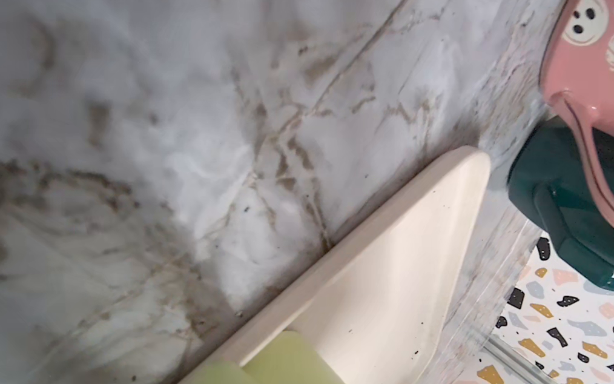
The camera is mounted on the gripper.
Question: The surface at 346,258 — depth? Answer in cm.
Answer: 15.3

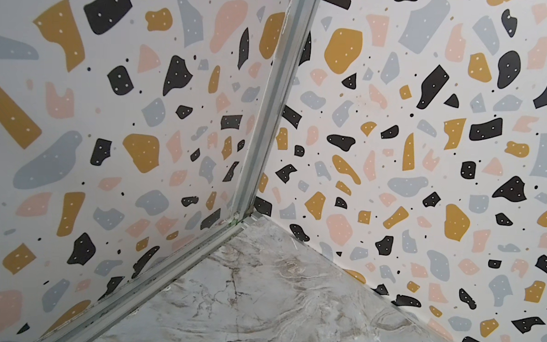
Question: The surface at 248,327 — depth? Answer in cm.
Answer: 41.5

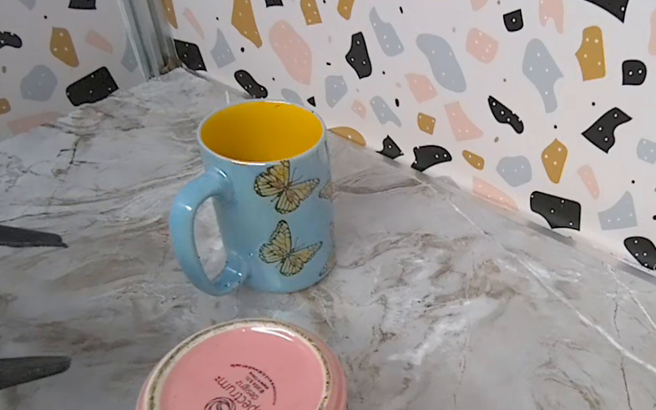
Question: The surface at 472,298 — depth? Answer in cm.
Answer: 45.8

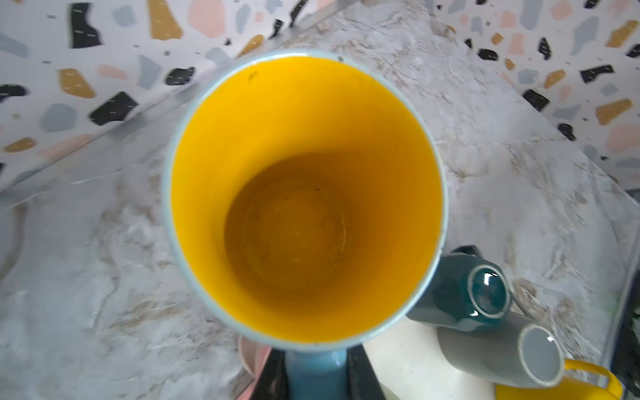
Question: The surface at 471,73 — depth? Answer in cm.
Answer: 51.0

